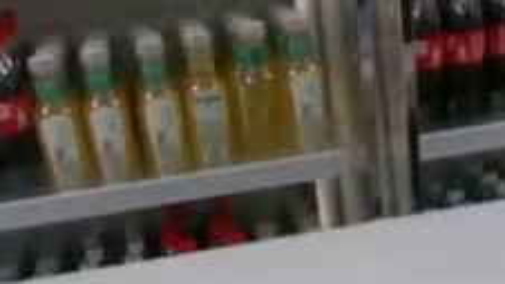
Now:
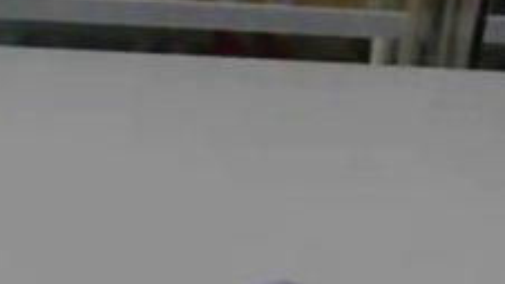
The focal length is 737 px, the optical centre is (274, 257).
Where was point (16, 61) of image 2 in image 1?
out of view
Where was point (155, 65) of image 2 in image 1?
[108, 281]
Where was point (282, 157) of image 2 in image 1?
out of view
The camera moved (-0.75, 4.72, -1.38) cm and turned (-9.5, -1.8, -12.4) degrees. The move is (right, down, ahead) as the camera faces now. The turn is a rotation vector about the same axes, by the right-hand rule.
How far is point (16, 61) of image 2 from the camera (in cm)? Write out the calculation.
Same point in image 1: out of view, so can't triangulate
Depth by eye: about 53.9 cm
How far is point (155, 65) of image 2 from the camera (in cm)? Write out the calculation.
Same point in image 1: (108, 281)
Lens distortion: small
With the camera's turn undone = (108, 281) rotated by (9.5, 1.8, 12.4) degrees = (142, 125)
Parallax in y = 125 - 65 = 60 px
Pixels from centre = 125 - 257 = -132 px
Depth = (focal length * move down - pixels from centre * move ahead) / parallax = (737 * 4.72 - (-132) * (-1.38)) / 60 = (3478.64 - 182.16) / 60 = 3296.48 / 60 = 54.9 cm
